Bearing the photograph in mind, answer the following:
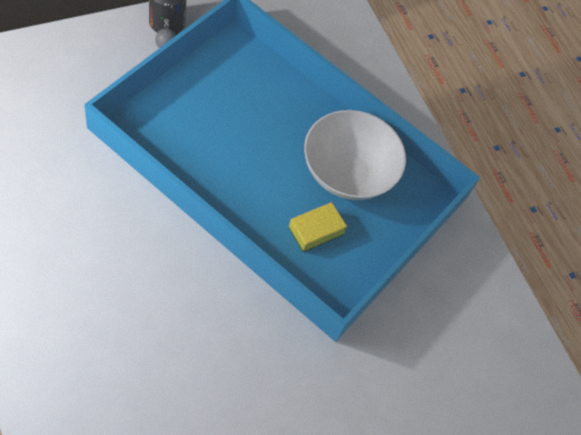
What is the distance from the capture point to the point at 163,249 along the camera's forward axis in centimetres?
149.5

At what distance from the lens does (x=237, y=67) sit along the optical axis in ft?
5.586

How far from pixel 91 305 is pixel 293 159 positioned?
18.14 inches

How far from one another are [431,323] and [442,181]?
0.954ft

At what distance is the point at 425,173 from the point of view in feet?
5.400

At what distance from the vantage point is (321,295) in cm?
149.3

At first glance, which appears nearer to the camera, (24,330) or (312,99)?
(24,330)

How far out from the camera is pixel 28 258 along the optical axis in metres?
1.452

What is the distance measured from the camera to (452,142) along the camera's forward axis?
2479mm

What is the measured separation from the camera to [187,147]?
159.8cm

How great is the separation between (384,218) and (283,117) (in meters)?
0.279

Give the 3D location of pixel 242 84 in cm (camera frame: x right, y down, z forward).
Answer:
(-9.3, -25.9, 168.4)

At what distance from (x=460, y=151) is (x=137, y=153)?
122.2 cm

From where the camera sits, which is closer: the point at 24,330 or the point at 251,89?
the point at 24,330

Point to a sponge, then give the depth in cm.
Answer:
(317, 227), 151.8 cm

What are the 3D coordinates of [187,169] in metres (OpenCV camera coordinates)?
(-0.187, -0.088, 1.576)

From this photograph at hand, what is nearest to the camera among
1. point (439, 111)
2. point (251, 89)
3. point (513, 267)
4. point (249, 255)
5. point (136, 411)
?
point (136, 411)

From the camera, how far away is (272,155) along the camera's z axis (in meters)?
1.616
